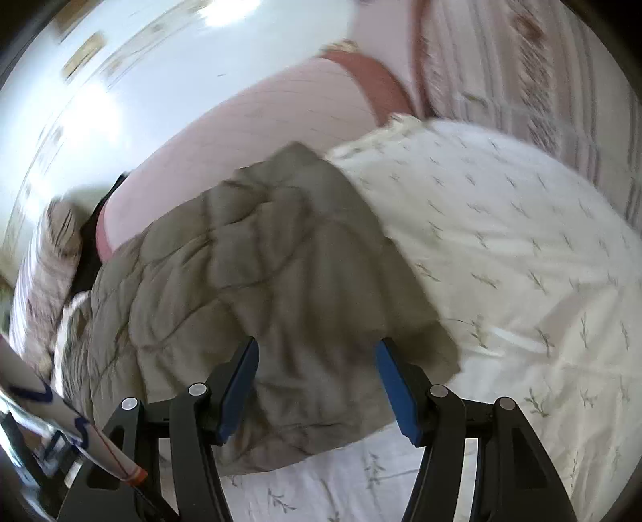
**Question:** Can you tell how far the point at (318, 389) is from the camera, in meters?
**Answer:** 0.125 meters.

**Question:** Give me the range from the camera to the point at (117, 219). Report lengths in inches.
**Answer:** 16.1 inches.

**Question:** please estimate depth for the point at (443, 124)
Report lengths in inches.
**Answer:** 13.9 inches.

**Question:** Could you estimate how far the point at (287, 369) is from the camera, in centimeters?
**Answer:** 13.2 centimeters.

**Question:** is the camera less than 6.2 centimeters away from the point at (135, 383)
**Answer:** No.

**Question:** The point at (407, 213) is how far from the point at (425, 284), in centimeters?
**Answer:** 9.4 centimeters.

